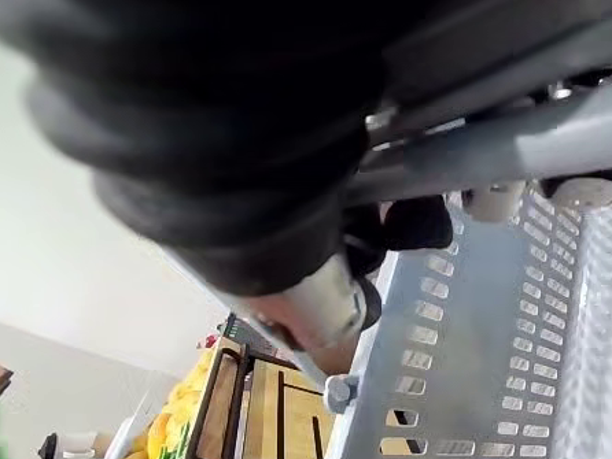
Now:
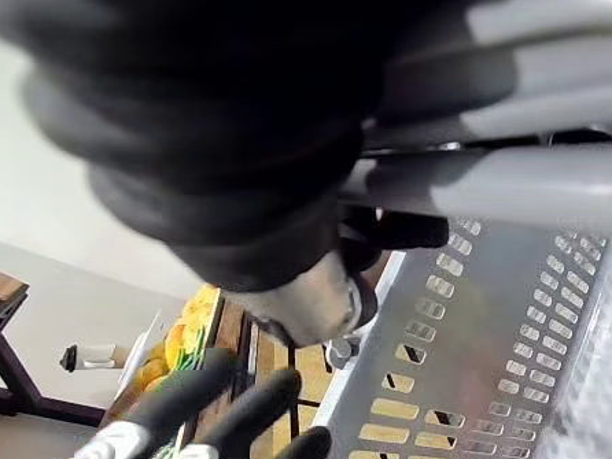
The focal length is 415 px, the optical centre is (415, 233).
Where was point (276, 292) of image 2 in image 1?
on the gripper
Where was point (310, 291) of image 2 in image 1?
on the gripper
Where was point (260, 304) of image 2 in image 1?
on the gripper
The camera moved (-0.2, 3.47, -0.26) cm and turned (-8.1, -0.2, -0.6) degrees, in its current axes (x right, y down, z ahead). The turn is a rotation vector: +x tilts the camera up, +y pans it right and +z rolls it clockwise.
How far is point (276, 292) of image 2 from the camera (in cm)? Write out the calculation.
Same point in image 1: it moves with the camera, so can't triangulate
Depth ≈ 8.3 cm
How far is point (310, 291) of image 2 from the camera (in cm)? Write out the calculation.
Same point in image 1: it moves with the camera, so can't triangulate
Depth ≈ 8.7 cm
